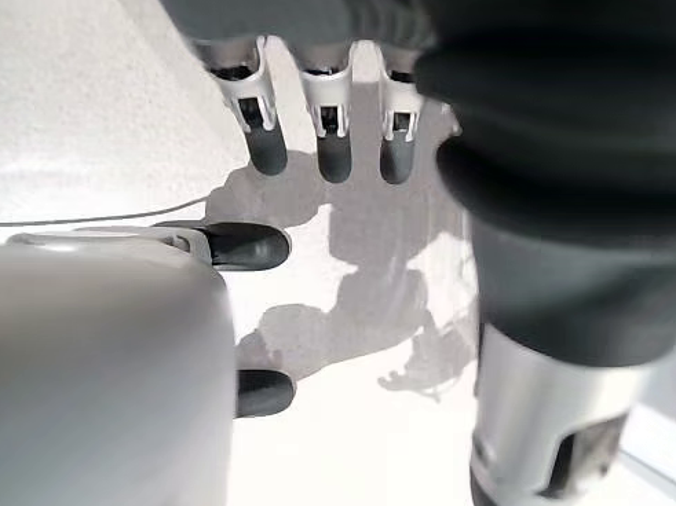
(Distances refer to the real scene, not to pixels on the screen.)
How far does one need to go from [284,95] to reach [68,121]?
282 mm

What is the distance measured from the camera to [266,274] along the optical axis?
0.65m

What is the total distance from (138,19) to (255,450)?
62.4 centimetres

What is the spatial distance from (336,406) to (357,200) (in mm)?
330

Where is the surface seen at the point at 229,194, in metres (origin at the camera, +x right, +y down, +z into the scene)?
(-0.156, -0.083, 0.634)

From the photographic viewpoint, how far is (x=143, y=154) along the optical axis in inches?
24.07

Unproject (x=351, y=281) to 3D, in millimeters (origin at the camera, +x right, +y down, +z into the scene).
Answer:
(23, 45, 662)

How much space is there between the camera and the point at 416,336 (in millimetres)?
679

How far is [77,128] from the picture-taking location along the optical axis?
23.39 inches

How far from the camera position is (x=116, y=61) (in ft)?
1.97

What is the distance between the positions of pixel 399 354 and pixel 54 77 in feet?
1.99

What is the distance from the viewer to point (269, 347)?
64.6 cm

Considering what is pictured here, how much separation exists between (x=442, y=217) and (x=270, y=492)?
1.700 feet

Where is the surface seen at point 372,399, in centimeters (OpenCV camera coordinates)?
(5.7, 24.0, 67.1)

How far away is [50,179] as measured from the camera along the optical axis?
0.59 m

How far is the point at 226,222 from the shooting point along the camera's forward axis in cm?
63.2

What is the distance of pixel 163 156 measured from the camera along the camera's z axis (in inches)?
24.25

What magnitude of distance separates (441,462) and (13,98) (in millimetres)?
808
